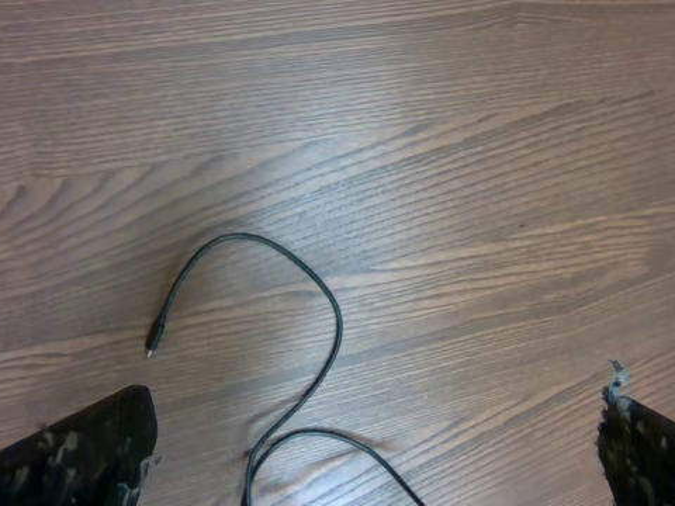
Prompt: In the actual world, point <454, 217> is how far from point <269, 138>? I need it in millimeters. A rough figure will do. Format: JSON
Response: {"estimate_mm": 183}

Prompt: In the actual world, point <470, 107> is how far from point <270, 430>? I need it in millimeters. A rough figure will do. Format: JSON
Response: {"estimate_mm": 344}

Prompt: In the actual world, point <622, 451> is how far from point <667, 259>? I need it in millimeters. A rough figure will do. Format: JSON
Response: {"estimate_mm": 493}

